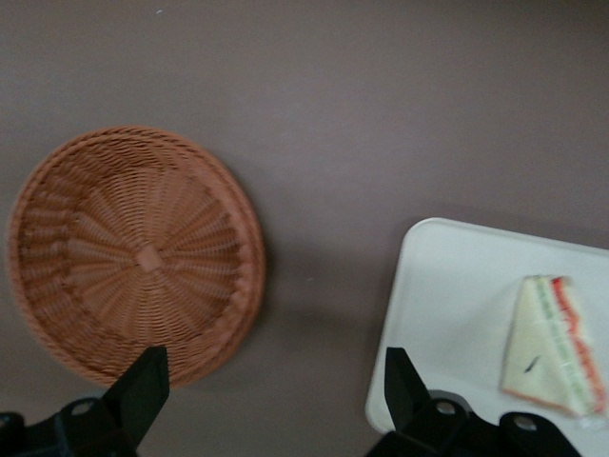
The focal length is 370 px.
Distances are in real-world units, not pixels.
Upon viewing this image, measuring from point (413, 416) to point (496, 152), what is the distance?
0.39 m

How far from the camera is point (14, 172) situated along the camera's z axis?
1.507ft

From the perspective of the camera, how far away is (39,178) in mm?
399

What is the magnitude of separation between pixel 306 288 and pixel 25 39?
450 mm

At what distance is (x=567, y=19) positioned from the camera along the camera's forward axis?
0.39m

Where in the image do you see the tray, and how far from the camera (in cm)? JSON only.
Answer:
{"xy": [447, 285], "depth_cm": 42.8}

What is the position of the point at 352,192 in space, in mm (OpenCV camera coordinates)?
(53, -47, 429)

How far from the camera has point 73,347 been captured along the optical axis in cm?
42.8

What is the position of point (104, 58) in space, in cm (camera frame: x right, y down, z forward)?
(-24.1, -20.8, 43.6)

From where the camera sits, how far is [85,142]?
0.39 m

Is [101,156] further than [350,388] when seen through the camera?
No

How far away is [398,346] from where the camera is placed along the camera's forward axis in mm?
440

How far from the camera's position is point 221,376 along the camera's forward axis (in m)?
0.46

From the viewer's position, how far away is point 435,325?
0.43 m

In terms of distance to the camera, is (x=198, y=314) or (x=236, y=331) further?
(x=198, y=314)

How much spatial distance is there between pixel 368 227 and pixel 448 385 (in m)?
0.21

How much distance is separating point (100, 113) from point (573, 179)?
0.55 meters
